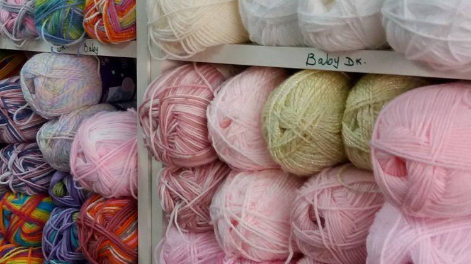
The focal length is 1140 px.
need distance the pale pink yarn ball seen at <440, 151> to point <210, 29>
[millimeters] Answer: About 235 mm
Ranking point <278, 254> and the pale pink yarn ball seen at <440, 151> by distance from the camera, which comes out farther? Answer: Point <278, 254>
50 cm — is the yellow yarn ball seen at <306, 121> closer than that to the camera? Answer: Nope
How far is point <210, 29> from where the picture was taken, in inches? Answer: About 37.1 in
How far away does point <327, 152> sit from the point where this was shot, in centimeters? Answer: About 87.6 cm
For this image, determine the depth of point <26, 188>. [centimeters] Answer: About 115.5 cm
